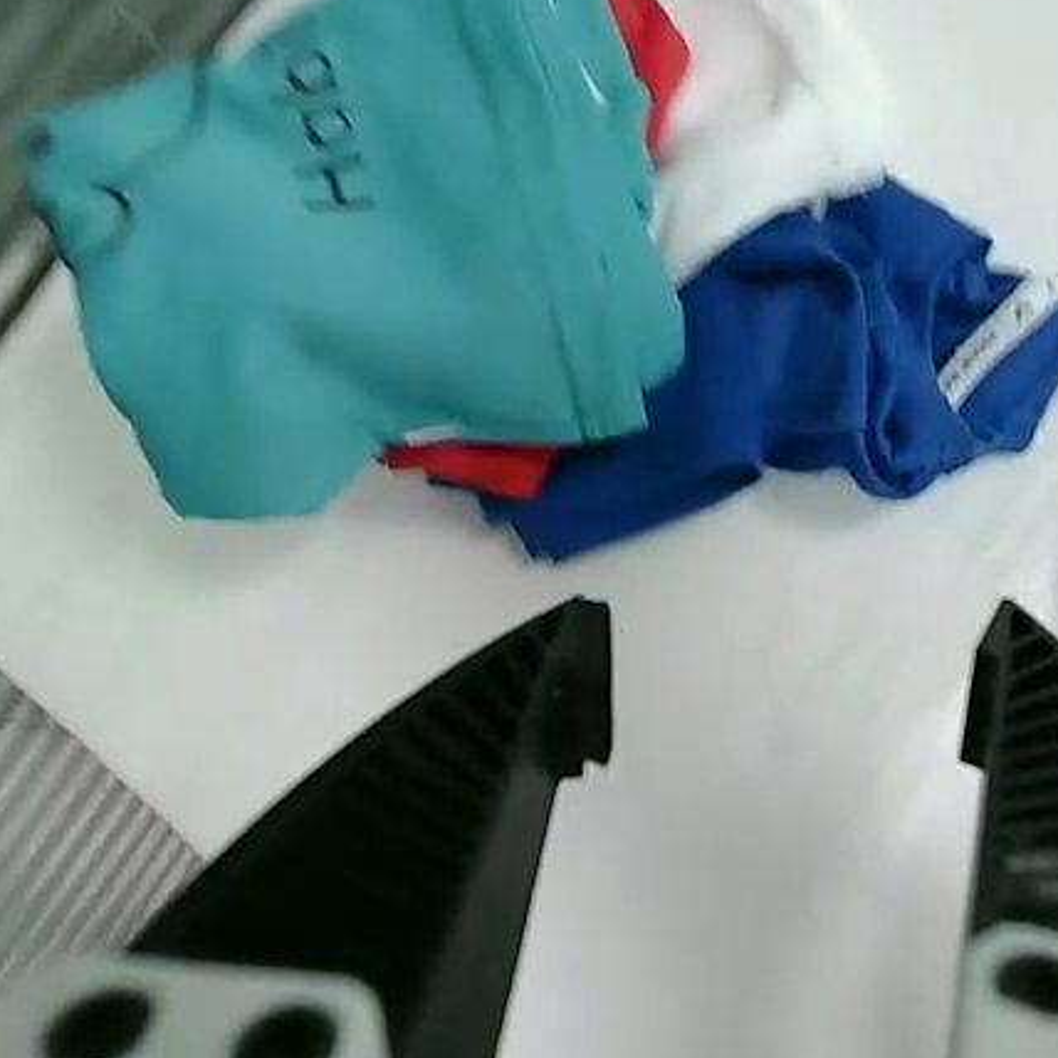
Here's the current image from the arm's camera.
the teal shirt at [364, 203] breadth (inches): 6.4
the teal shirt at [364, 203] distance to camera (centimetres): 30.6
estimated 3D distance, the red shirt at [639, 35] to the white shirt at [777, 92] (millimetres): 48
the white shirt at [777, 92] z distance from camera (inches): 13.9
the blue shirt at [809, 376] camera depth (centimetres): 31.6
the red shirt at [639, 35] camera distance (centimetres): 35.9
